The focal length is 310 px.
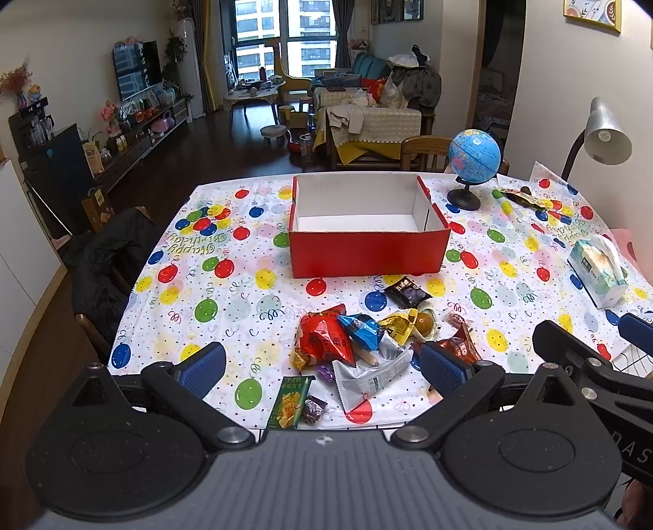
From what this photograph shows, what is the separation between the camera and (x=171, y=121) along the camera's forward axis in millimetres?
3340

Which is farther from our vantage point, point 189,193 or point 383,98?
point 189,193

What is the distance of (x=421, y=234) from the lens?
19.26 inches

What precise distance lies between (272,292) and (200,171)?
2.544m

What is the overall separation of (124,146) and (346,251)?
3.117 meters

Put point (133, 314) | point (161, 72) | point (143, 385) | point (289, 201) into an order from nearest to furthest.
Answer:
point (143, 385) < point (133, 314) < point (289, 201) < point (161, 72)

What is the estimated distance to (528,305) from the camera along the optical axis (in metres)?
0.496

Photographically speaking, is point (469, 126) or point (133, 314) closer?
point (133, 314)

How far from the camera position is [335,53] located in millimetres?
4008

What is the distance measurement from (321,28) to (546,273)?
501.6 cm

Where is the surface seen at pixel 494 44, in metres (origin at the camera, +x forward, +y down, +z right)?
(3.458, -3.831, 2.873)

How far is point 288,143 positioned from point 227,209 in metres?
2.275

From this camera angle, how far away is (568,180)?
2.817 ft

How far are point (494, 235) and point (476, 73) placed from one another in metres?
2.004

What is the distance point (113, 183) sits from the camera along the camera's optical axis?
87.48 inches

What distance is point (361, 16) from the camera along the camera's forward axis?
3387mm

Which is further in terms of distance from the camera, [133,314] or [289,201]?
[289,201]

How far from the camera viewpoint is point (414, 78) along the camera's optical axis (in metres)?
1.888

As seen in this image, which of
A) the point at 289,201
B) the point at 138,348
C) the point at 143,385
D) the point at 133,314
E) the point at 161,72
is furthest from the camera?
the point at 161,72

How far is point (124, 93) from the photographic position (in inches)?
99.81

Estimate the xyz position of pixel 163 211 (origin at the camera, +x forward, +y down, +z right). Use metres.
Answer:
(2.118, -0.468, -1.241)

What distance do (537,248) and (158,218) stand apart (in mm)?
2312

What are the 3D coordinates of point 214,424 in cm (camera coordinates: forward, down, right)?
(6.3, 3.6, -2.6)
